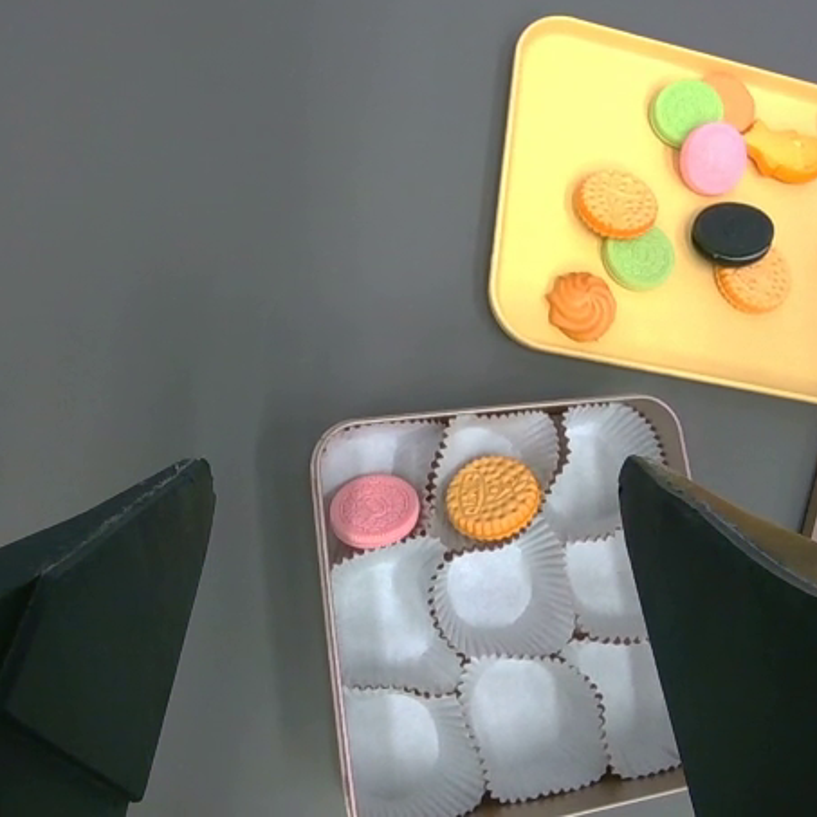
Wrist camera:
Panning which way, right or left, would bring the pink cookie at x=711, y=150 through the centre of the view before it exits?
right
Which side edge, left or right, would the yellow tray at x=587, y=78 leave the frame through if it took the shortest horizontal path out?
right
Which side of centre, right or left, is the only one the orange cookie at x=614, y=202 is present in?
right
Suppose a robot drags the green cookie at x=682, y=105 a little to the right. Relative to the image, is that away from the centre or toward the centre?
away from the centre
